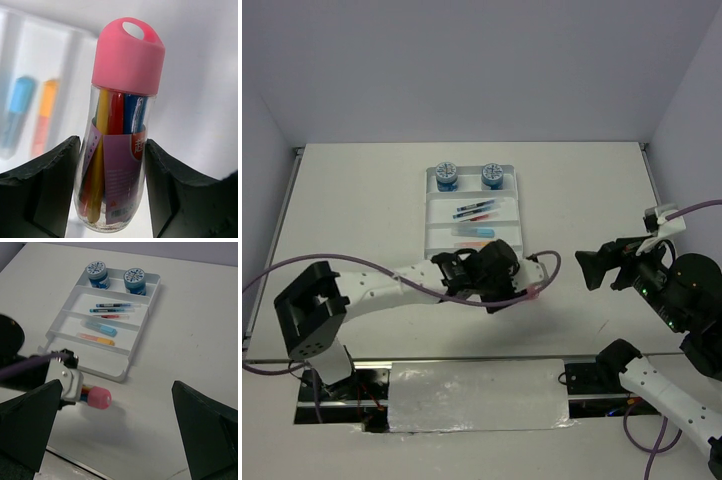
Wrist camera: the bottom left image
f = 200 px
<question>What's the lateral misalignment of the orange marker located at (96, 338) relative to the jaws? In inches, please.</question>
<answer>2.9 inches left.</answer>
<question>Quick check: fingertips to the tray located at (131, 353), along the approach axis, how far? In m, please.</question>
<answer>0.260 metres.</answer>
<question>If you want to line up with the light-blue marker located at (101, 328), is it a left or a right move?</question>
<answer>Left.</answer>
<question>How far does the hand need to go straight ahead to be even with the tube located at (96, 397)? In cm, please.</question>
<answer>10.3 centimetres.</answer>
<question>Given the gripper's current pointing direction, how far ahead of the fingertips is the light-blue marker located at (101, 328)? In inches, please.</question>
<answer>14.1 inches.</answer>
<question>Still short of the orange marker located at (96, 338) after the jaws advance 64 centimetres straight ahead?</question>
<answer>No.</answer>
